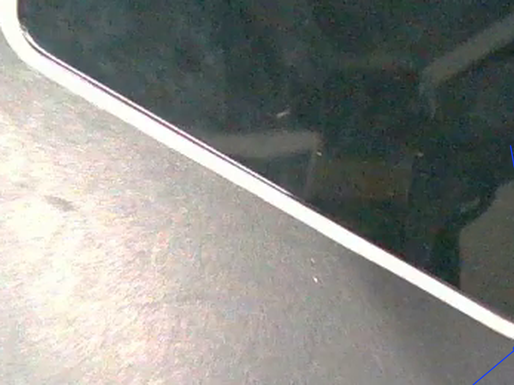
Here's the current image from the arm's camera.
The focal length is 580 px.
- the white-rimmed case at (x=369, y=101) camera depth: 13.1 centimeters
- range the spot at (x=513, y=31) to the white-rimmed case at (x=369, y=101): 3.4 centimeters
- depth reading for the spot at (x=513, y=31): 12.4 centimeters
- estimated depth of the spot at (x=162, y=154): 14.5 centimeters
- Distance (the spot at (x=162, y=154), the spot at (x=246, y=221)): 2.6 centimeters
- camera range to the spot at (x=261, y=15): 13.0 centimeters
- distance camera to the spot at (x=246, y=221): 14.4 centimeters
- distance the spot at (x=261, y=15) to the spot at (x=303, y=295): 6.7 centimeters
